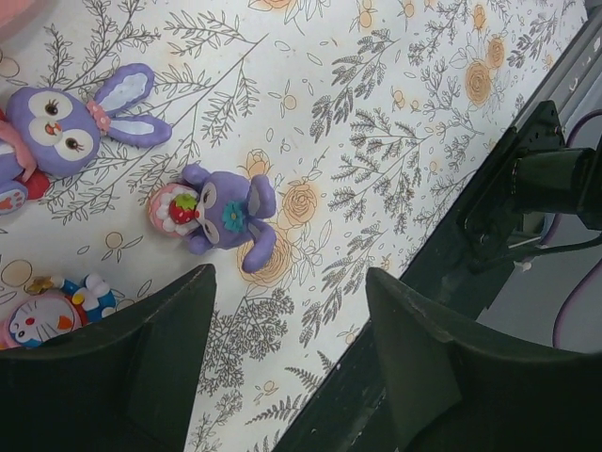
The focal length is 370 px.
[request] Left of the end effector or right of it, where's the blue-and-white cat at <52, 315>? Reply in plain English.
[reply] In the photo, the blue-and-white cat at <52, 315> is found to the left of the gripper.
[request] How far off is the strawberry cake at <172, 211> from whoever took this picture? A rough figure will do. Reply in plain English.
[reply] The strawberry cake at <172, 211> is at a depth of 176 millimetres.
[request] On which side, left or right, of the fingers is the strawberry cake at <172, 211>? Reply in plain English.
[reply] Measured against the claw, the strawberry cake at <172, 211> lies left.
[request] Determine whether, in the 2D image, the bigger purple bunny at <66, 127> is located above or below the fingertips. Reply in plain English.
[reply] The bigger purple bunny at <66, 127> appears above the fingertips in the 2D image.
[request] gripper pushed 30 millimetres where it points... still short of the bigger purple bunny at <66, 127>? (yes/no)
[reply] Yes.
